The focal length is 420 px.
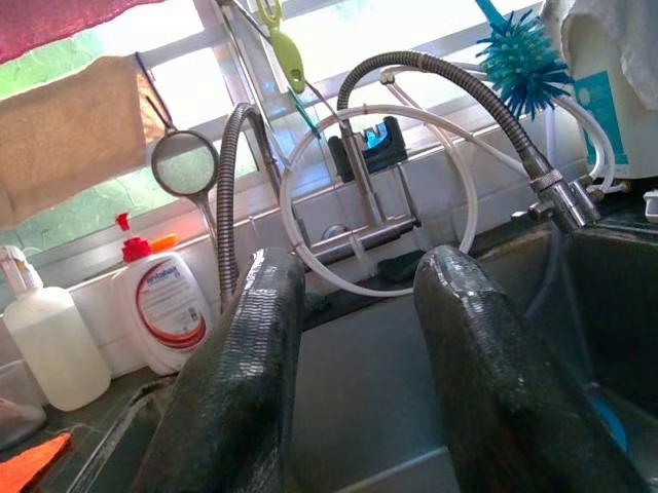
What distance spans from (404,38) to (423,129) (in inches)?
5.47

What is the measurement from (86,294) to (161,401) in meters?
0.171

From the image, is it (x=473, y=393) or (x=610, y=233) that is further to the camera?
(x=610, y=233)

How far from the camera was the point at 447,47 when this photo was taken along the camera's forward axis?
565 millimetres

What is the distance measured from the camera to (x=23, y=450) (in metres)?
0.406

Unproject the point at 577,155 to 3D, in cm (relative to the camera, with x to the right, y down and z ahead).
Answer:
(31.1, -11.5, 51.5)

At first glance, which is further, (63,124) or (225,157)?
(63,124)

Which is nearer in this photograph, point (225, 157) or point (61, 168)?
point (225, 157)

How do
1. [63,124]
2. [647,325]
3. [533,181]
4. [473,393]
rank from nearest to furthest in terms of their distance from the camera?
[473,393] < [533,181] < [647,325] < [63,124]

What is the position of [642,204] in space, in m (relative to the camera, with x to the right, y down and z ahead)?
(0.323, -0.042, 0.423)

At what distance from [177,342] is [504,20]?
1.518 ft

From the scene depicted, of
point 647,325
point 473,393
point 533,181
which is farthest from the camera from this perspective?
point 647,325

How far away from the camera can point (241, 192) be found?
1.884ft

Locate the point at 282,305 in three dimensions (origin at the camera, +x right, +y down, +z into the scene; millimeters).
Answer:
(-9, 11, 73)

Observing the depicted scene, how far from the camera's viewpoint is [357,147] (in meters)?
0.472

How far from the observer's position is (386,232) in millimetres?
472

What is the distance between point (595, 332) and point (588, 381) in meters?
0.079

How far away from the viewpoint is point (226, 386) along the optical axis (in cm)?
5.7

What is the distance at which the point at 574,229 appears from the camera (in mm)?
324

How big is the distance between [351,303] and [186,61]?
0.378 m

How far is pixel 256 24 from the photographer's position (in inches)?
17.38

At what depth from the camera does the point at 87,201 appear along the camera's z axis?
0.581 metres
